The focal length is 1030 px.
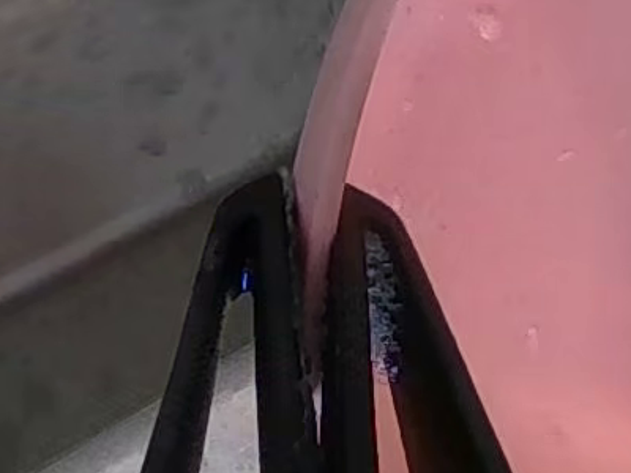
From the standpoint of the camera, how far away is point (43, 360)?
42.3 centimetres

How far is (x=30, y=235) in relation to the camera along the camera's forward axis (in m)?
0.493

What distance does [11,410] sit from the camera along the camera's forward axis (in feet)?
1.268

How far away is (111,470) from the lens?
29.9 cm

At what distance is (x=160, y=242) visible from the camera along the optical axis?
1.677 feet

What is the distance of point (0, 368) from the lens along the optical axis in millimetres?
425

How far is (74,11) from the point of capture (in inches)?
19.84

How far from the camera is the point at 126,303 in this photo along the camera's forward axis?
1.497 feet

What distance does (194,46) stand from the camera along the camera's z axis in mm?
536
